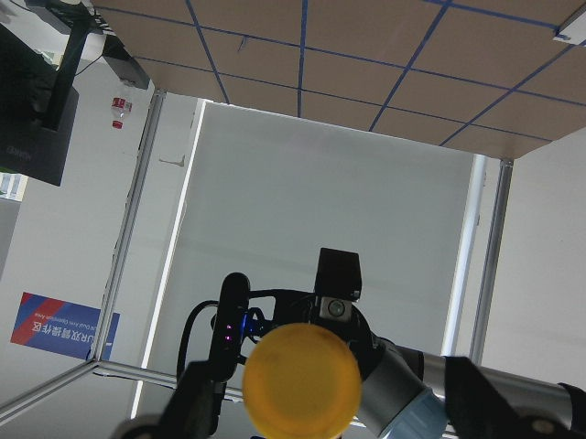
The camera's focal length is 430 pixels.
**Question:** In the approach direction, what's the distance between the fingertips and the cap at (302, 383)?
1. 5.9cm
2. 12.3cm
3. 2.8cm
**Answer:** 1. 5.9cm

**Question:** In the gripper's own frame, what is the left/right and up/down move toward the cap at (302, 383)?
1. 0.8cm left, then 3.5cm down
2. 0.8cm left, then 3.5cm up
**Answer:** 1. 0.8cm left, then 3.5cm down

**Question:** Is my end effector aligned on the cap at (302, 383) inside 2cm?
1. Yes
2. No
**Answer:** 2. No

